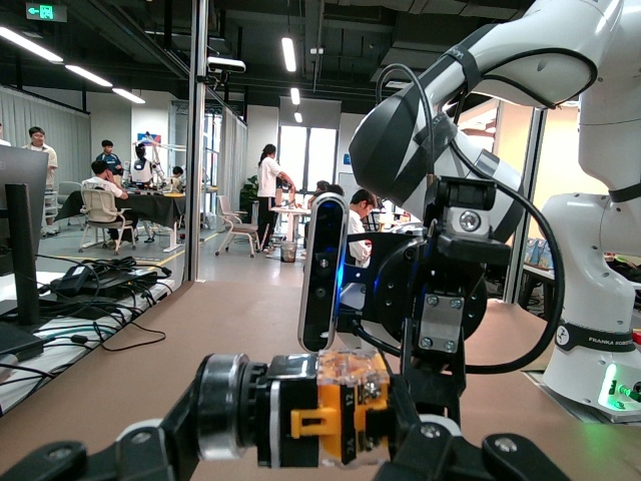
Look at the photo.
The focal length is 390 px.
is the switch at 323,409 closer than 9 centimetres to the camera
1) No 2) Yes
1
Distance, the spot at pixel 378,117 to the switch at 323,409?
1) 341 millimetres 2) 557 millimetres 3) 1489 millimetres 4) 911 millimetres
1
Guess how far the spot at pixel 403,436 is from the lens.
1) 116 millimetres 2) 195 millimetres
1
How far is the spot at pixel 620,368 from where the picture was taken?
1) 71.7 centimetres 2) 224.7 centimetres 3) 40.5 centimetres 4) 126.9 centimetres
1
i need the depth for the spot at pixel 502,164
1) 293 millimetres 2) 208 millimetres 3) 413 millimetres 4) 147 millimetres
3
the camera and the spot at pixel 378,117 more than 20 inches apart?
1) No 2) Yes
1
